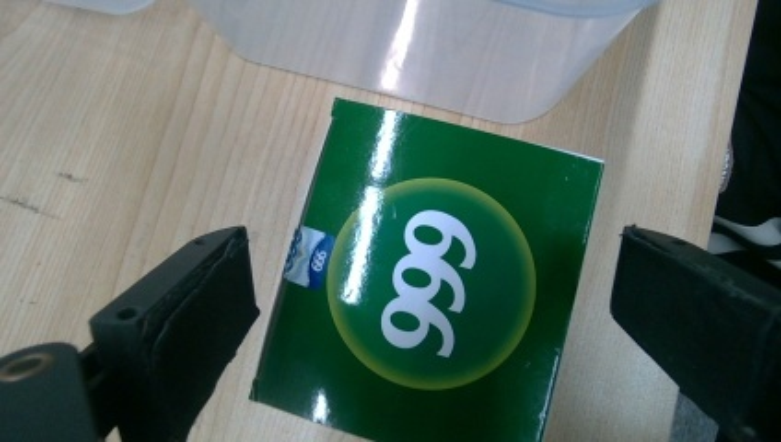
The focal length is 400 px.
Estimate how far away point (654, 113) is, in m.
0.179
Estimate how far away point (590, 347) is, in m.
0.169
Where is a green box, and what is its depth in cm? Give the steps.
Position in the image: (415, 336)
Endpoints: (291, 252), (568, 319)
Apparent span = sqrt((568 - 291)**2 + (319 - 252)**2) = 285 px
Physical span ~ 7.5 cm
Distance from the camera = focal length * physical span / apparent span = 400 * 7.5 / 285 = 10.5 cm
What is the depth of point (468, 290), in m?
0.104
